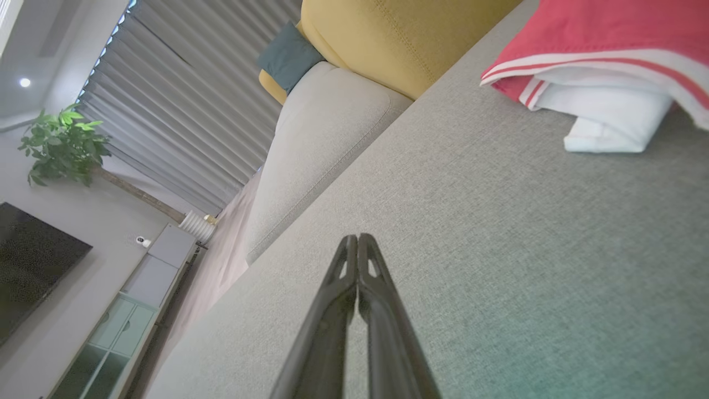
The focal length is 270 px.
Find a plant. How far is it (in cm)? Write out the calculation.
Pixel: (61, 143)
Endpoints: (56, 114), (71, 180)
Size in pixels = √((71 - 56)² + (180 - 114)²) = 68 px
Actual size ≈ 65.7 cm
Distance = focal length · actual size / size in pixels = 270 · 65.7 / 68 = 260.9 cm
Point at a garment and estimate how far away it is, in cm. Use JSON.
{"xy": [604, 61], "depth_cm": 12.6}
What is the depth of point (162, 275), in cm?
247.7
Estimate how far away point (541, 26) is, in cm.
16.5
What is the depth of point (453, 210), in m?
0.188
